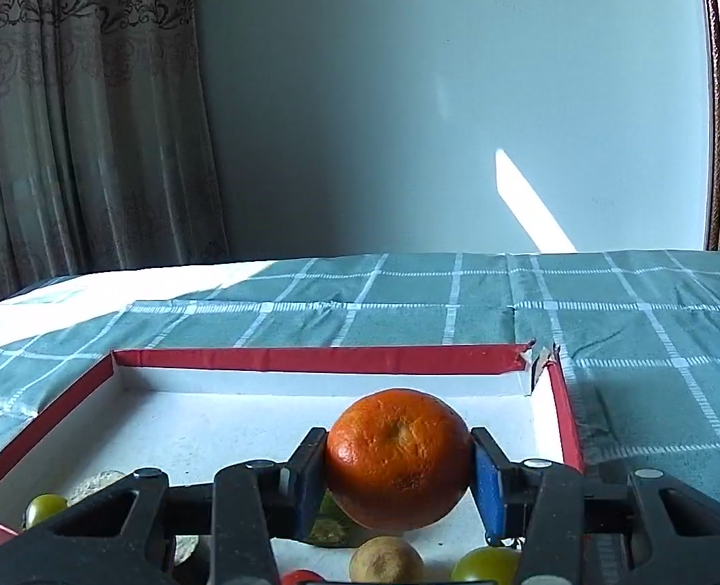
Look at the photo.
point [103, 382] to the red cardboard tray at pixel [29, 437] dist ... 0.083m
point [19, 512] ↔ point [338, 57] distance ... 1.076m
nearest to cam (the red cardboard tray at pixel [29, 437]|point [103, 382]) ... the red cardboard tray at pixel [29, 437]
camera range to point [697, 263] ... 0.503m
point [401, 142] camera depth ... 1.074m
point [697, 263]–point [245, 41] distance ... 1.122m
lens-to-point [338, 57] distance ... 1.072m
